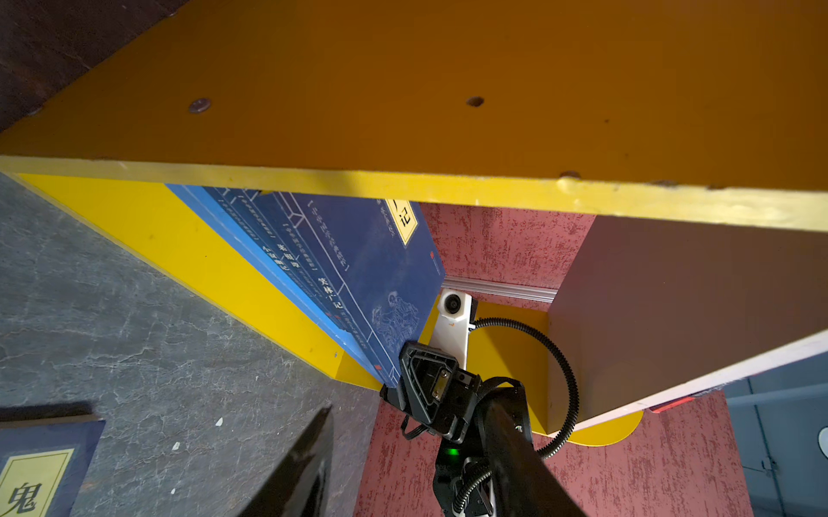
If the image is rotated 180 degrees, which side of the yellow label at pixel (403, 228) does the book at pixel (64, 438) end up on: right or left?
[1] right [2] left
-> [1]
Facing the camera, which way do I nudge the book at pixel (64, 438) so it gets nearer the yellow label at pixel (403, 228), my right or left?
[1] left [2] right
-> [1]
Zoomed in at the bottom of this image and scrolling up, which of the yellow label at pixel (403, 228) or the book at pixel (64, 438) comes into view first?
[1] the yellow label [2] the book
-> [2]
